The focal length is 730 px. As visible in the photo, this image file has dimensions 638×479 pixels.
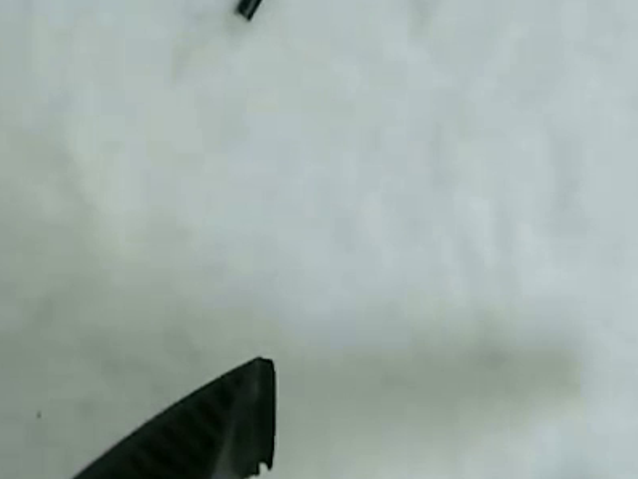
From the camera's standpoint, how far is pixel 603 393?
143 mm

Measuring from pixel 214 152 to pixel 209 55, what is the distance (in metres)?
0.019

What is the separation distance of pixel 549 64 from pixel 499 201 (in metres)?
0.028

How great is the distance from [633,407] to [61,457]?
0.369ft

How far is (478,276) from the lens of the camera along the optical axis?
14.2 cm

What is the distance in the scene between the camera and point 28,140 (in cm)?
14.1

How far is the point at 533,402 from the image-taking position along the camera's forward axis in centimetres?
14.2

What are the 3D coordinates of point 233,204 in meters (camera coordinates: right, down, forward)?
(-0.017, -0.007, 0.142)

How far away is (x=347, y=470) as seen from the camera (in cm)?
14.1

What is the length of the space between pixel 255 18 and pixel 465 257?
61 millimetres

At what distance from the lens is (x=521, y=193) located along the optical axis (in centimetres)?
14.3

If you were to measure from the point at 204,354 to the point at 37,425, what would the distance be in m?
0.036

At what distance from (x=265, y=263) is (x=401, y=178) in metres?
0.031

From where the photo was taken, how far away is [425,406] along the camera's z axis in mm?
142

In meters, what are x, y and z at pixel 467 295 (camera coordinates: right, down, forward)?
(0.029, 0.011, 0.142)

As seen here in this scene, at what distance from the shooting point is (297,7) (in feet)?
0.469

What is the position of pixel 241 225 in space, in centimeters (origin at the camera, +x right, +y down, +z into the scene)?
(-1.5, -0.3, 14.2)

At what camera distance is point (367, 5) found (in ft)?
0.470
